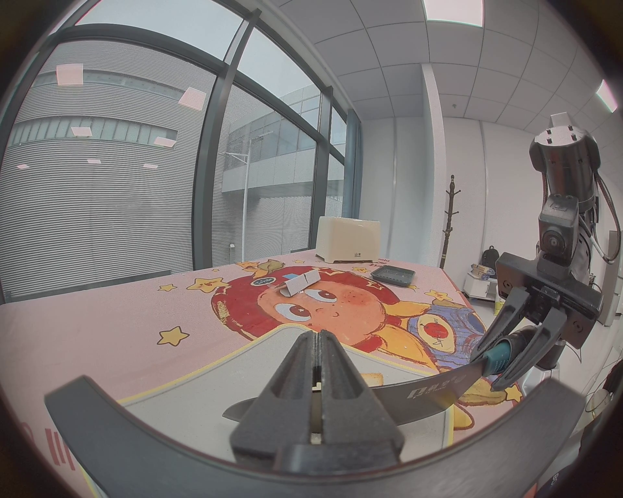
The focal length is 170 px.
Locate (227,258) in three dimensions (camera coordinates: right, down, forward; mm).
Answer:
(-613, 82, 1179)

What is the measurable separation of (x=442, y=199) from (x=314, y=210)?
1.413m

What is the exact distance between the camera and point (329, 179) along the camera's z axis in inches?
92.68

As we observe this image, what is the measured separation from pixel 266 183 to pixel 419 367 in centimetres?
152.2

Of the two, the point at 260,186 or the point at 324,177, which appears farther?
the point at 324,177

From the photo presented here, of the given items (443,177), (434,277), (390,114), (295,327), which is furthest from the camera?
(390,114)

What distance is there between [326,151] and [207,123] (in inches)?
60.34

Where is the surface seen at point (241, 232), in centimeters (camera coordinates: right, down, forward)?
(-53.3, -11.1, 126.2)

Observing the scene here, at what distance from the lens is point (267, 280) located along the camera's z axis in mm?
362

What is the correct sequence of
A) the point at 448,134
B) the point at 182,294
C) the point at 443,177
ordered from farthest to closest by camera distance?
1. the point at 448,134
2. the point at 443,177
3. the point at 182,294

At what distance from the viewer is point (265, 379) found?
11.8cm

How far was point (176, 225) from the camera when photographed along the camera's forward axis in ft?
2.886

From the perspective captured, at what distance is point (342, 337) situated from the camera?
0.189m

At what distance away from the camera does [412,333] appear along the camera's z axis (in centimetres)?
19.3

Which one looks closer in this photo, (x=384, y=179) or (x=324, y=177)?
(x=324, y=177)

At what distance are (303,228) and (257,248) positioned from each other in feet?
2.328

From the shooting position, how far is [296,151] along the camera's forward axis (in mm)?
1671

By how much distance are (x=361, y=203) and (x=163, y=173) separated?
2719 mm

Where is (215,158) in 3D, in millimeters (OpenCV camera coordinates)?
(-576, -545, 883)

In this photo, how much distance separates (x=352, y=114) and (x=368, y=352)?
324.5cm

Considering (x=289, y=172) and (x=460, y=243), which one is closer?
(x=289, y=172)

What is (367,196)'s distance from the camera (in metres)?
2.736

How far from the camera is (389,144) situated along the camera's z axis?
2425 mm
